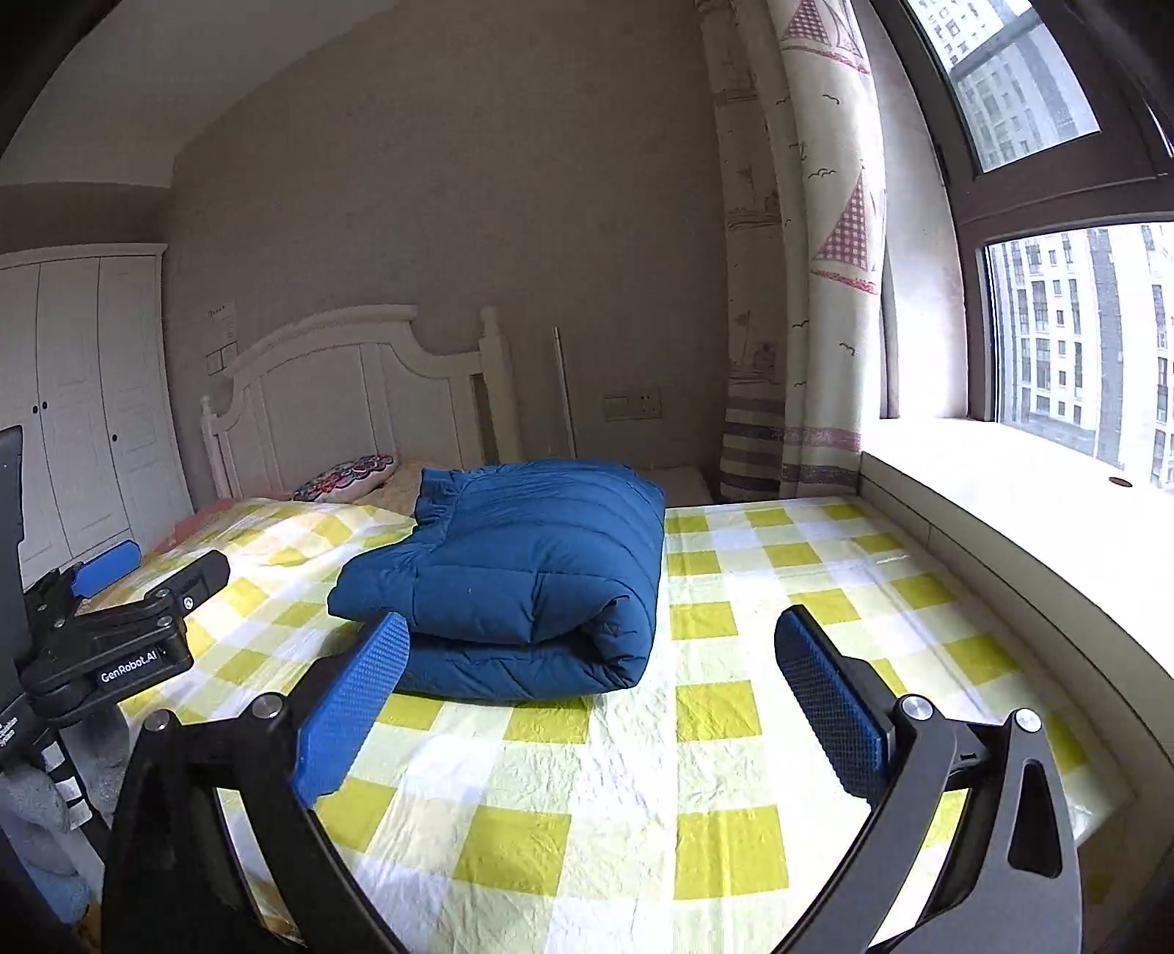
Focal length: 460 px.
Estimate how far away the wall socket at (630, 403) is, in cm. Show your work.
Actual size: about 17.1 cm
Opposite edges: (603, 405), (660, 402)
Size in pixels = sqrt((660 - 603)^2 + (405 - 402)^2) = 57 px
Depth = focal length * actual size / size in pixels = 460 * 17.1 / 57 = 138.0 cm
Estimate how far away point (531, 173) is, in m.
1.16
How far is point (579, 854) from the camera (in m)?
0.19
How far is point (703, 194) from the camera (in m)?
1.10
